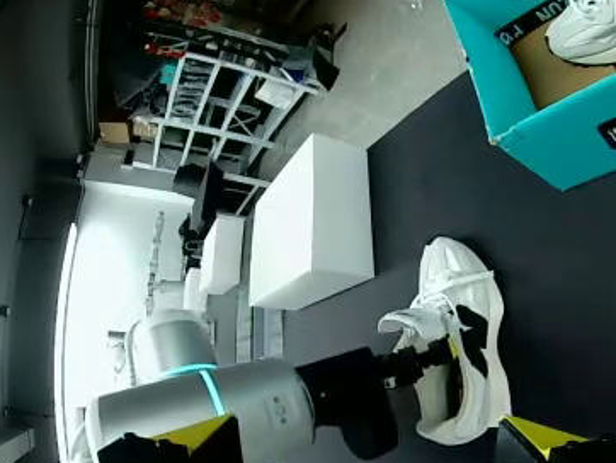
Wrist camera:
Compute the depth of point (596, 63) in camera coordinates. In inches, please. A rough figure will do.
About 12 in.
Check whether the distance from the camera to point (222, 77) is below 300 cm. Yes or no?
No.
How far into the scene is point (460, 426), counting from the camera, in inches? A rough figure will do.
Looks like 13 in.
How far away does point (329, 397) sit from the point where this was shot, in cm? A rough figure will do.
It's 29 cm away.
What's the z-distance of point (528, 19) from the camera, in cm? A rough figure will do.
About 41 cm.
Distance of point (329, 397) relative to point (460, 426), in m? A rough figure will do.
Roughly 0.18 m in a straight line.
